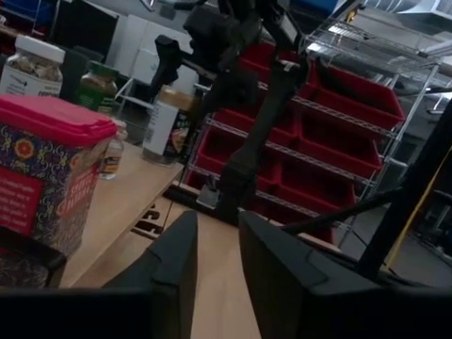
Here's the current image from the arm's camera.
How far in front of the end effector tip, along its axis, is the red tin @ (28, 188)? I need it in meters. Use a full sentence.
Along the tool axis, the red tin @ (28, 188) sits beyond the tool tip by 0.021 meters.
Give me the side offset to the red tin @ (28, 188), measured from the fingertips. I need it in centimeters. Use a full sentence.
The horizontal offset in the image from the tool tip to the red tin @ (28, 188) is 7.8 centimeters left.
